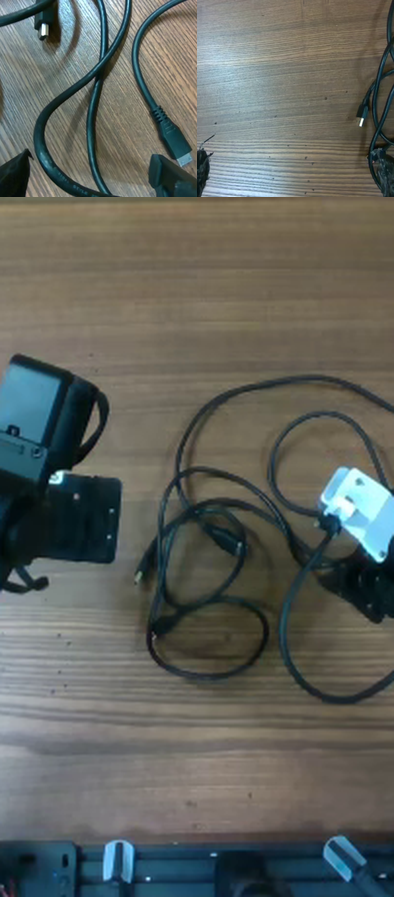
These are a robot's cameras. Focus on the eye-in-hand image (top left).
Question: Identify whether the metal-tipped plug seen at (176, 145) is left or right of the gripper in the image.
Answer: right

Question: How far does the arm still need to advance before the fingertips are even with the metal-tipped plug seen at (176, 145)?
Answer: about 0.027 m

